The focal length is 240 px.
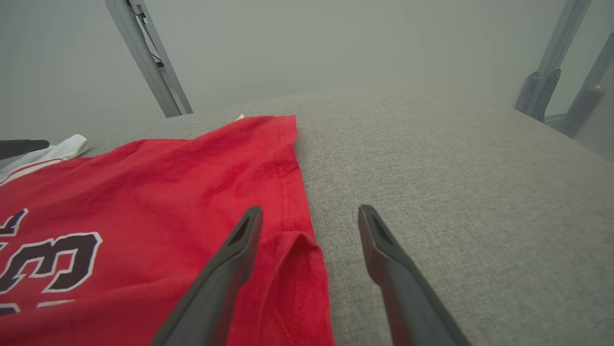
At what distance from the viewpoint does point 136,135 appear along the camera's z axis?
30.1 cm

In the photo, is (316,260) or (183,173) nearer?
(316,260)

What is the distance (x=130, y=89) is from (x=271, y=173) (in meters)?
0.623

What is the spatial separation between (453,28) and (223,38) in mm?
554

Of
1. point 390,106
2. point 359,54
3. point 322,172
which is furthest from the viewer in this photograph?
point 359,54

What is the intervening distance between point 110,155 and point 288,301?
23.4 centimetres

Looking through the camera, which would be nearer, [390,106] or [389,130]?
[389,130]

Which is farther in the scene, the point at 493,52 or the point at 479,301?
the point at 493,52

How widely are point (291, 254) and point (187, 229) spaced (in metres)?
0.071

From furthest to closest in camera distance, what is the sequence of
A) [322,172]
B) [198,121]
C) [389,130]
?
[198,121]
[389,130]
[322,172]

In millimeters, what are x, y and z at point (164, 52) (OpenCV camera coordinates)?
(-338, -327, 546)

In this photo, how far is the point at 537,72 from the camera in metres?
0.647

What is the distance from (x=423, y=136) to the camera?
221 millimetres

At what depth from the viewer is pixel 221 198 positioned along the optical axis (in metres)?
0.170

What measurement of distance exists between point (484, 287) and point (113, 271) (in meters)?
0.203

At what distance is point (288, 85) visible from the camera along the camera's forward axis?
0.624 meters

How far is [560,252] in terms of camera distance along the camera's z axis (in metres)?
0.127

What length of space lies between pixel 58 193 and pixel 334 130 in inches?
9.89

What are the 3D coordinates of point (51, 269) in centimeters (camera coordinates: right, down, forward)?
(-16.2, 4.9, 14.1)

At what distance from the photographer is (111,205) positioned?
17.6cm

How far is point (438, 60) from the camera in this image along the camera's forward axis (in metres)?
0.614

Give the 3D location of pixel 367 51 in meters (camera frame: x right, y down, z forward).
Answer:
(0.148, -0.349, 0.587)

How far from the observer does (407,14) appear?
1.771ft
